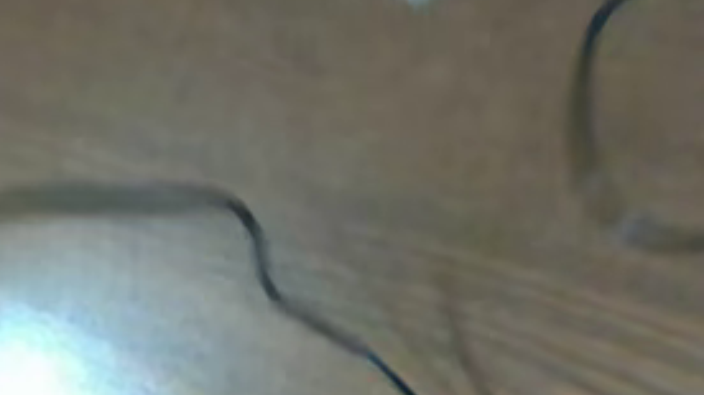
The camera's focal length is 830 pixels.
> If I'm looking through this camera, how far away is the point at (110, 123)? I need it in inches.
13.2
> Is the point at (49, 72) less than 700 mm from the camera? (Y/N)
Y
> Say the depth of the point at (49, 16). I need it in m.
0.344
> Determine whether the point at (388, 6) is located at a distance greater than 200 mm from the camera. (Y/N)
Y
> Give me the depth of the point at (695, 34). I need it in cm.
26.6
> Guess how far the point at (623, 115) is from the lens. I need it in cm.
27.3
